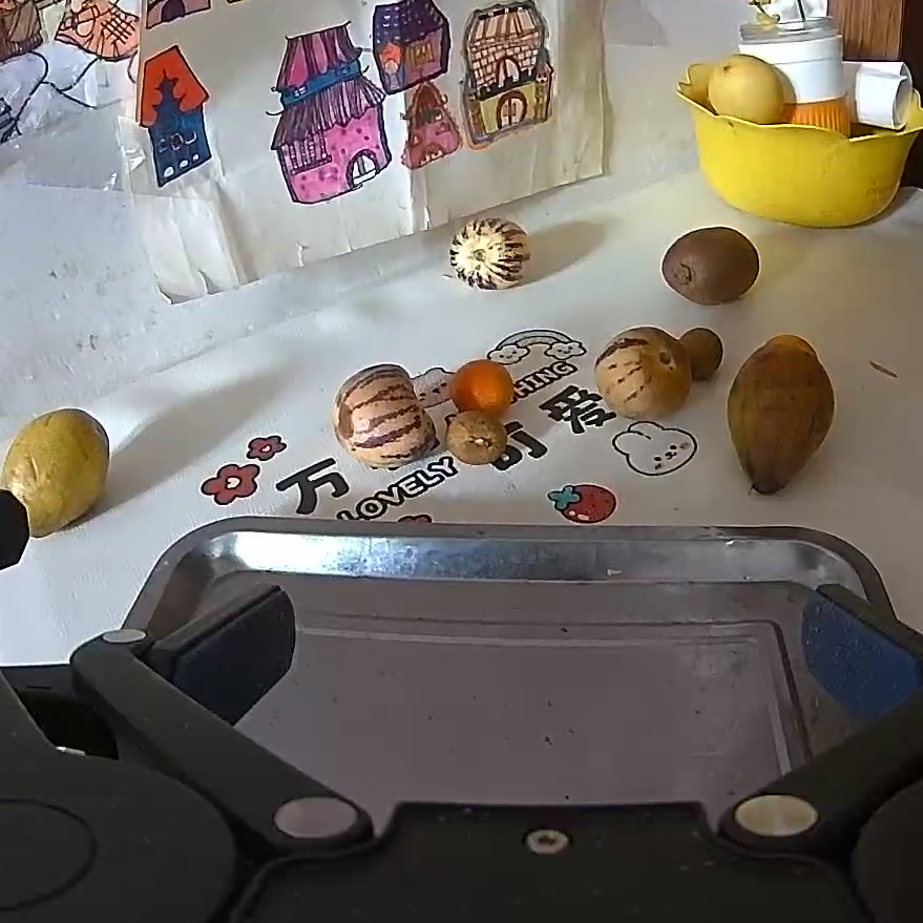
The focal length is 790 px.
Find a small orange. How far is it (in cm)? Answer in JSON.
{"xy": [483, 386], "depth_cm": 40.7}
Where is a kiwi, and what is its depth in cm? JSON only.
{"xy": [710, 264], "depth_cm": 48.4}
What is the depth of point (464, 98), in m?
0.520
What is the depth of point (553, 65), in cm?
55.7
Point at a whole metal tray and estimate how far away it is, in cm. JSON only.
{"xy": [460, 662], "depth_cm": 29.4}
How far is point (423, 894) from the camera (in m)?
0.048
